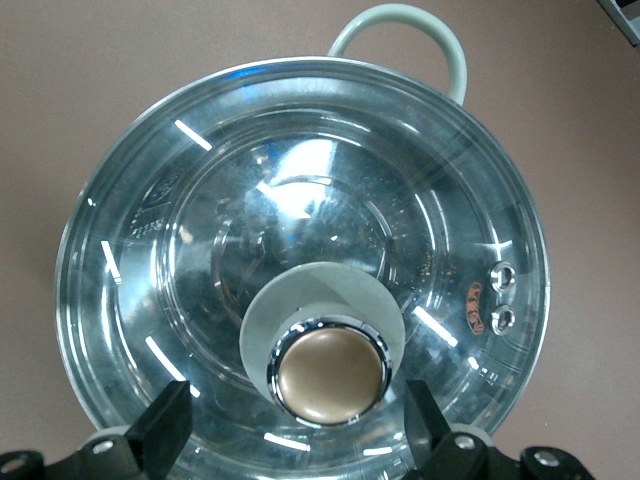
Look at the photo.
Q1. To make the tan knob as far from the camera as the lid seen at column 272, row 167, which way would the tan knob need to move, toward the camera or away from the camera?
A1. away from the camera

Q2. If I tell someone to run a cable straight from the camera to one object, which needs less cable, the tan knob or the lid?
A2. the tan knob

